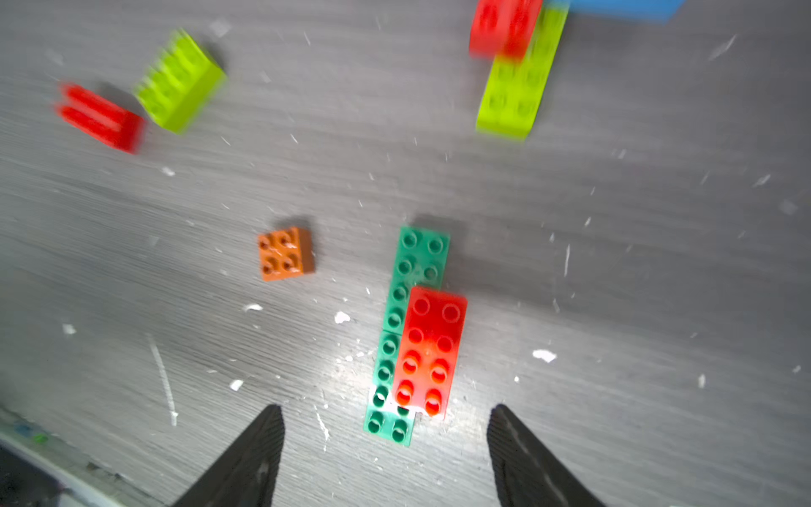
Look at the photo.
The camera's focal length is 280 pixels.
Does the red brick located at <432, 347> lie off the gripper's aim line by more than 4.7 cm? Yes or no?

no

to avoid bumping into the green strip located at <417, 258>, should the gripper go left or right?

left

Picture-wise, is the green strip located at <417, 258> up or down from the red brick located at <432, 347>?

up

